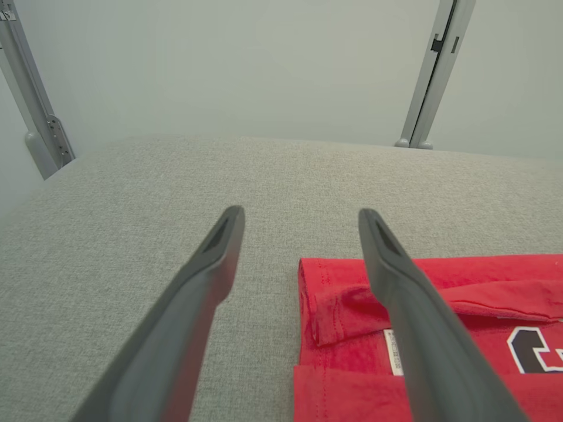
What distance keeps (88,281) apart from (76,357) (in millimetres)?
61

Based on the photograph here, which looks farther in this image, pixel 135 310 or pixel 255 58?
pixel 255 58

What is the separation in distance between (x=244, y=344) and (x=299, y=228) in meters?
0.11

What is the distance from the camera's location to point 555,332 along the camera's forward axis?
0.622 ft

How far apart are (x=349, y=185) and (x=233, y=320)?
0.20m

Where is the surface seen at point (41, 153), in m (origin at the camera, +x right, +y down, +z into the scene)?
(-0.612, -0.146, 0.726)

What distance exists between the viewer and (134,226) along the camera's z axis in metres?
0.27

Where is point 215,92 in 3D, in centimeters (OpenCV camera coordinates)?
(-17.2, -31.2, 74.0)

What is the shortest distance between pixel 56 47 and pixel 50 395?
2.799ft

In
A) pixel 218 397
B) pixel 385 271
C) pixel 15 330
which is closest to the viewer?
pixel 385 271

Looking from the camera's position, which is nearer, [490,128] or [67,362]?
[67,362]

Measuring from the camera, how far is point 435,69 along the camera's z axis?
2.192 feet

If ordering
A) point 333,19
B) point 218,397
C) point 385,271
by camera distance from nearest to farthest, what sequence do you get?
point 385,271 < point 218,397 < point 333,19

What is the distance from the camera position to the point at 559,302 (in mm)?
190

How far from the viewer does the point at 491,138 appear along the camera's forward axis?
74.9 cm

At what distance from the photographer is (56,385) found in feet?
0.55

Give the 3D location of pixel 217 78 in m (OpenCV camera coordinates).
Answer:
(-0.163, -0.338, 0.719)

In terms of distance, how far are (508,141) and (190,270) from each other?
3.164 ft

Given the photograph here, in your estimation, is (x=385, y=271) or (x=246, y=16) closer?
(x=385, y=271)

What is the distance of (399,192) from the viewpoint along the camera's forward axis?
31.9 cm

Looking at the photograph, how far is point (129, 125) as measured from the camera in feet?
2.67

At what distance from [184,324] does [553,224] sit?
1.240ft

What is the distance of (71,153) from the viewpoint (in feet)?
2.85
